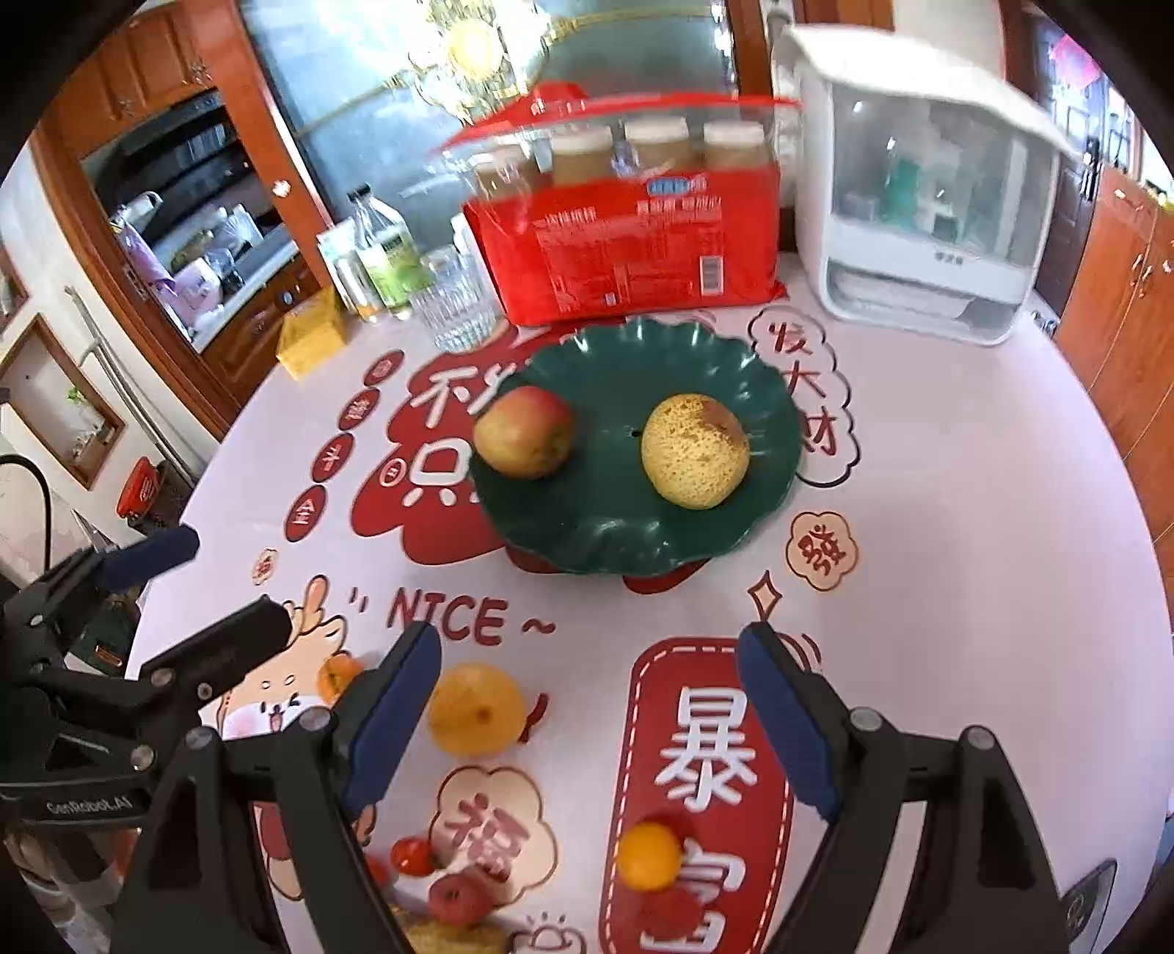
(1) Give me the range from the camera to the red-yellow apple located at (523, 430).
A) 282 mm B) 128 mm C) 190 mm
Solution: A)
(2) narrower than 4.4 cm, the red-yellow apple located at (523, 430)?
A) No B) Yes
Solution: A)
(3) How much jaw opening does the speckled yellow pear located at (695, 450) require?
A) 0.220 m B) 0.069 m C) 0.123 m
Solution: B)
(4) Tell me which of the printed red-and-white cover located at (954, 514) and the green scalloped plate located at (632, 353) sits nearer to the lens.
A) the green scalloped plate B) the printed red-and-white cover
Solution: B)
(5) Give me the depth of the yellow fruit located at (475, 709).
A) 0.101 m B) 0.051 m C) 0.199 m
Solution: C)
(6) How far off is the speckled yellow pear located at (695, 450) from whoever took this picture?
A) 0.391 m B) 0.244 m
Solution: B)
